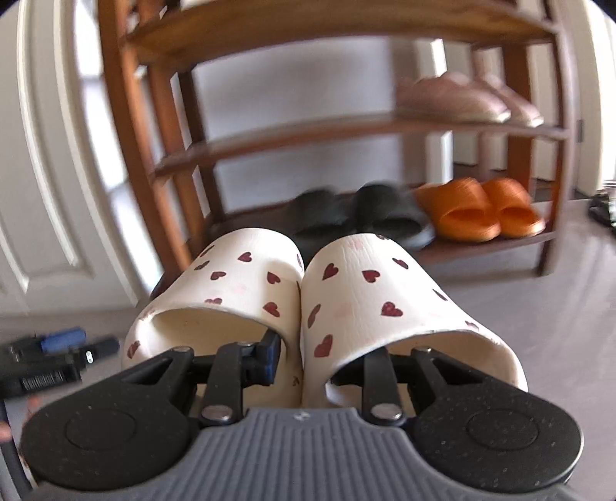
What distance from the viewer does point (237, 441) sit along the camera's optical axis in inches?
1.86

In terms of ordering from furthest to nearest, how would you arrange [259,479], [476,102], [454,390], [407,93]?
[407,93] > [476,102] > [454,390] > [259,479]

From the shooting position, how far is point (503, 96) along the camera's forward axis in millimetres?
293

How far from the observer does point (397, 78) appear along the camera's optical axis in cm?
55.1

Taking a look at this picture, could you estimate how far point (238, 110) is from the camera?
1.877 feet

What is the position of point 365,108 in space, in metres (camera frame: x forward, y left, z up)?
(0.586, -0.148, 0.357)

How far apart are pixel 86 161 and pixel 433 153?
0.74 metres

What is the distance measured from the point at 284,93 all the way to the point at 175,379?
0.64 m

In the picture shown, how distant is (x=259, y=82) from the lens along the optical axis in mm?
547

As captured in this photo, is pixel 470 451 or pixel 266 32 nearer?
pixel 470 451

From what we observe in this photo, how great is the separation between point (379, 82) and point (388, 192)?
342 millimetres

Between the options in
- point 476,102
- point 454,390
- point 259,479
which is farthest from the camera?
point 476,102

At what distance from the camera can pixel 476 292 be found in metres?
0.41

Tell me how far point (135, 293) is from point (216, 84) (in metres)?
0.48

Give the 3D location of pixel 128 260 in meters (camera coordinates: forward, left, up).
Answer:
(0.399, 0.278, 0.003)

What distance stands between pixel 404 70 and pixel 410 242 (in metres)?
0.47

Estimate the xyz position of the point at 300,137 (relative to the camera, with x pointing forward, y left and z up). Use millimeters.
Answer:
(293, 2, 136)

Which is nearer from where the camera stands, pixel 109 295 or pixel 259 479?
pixel 259 479

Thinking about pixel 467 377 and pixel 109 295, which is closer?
pixel 467 377

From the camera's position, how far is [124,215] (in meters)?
0.39

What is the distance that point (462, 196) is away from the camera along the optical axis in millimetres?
406

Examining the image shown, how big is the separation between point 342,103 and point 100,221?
1.785 feet

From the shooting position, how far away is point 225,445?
0.151 feet
